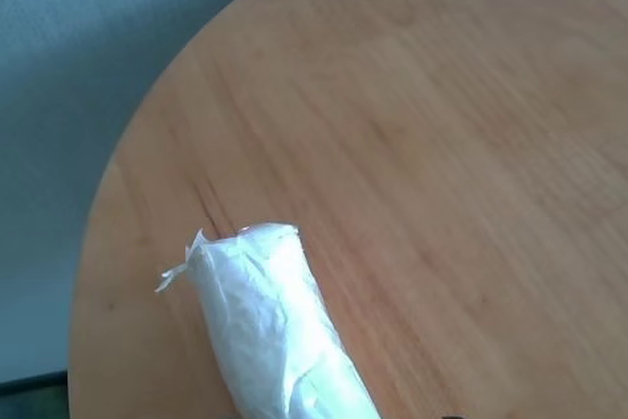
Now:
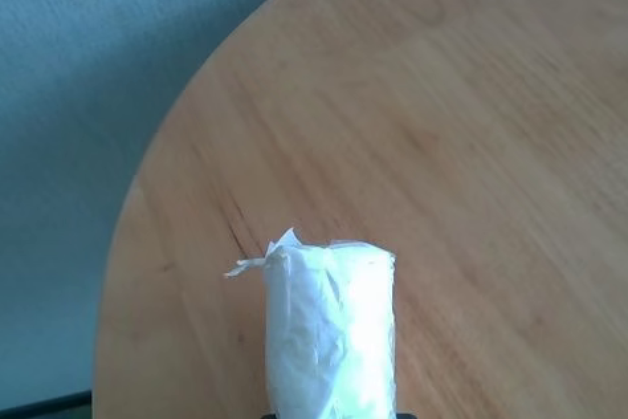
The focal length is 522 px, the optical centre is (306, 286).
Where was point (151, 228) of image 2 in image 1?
[128, 204]
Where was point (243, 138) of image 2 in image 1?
[219, 122]
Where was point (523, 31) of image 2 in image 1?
[485, 35]
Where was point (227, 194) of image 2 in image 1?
[202, 175]
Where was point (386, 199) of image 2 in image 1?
[352, 186]
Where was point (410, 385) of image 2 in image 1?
[366, 355]
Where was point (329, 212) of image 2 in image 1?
[298, 196]
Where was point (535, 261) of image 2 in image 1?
[485, 247]
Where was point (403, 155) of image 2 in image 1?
[369, 146]
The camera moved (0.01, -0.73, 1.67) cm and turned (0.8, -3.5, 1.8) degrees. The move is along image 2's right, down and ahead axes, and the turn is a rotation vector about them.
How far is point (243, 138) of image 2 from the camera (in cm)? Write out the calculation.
In image 1: (219, 122)
Lens distortion: small
With the camera's turn undone = (219, 122) rotated by (-0.8, 3.5, -1.8) degrees = (247, 134)
Parallax in x = 247 − 243 = 4 px, too small to triangulate
Depth by eye ≈ 28.3 cm
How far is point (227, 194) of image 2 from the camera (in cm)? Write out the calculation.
In image 1: (202, 175)
Lens distortion: small
With the camera's turn undone = (202, 175) rotated by (-0.8, 3.5, -1.8) degrees = (232, 186)
Parallax in y = 186 − 194 = -8 px, too small to triangulate
Depth by eye ≈ 26.6 cm
